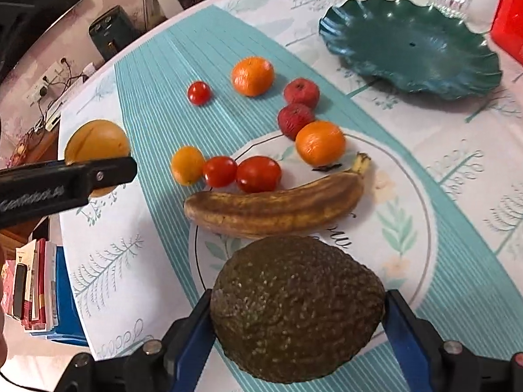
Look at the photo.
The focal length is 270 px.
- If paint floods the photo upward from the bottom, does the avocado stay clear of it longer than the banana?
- No.
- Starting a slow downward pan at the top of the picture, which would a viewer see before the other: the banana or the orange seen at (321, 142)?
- The orange.
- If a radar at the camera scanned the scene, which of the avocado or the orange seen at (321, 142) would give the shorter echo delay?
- The avocado.
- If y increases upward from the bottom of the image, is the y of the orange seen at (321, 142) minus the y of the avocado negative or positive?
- Positive.
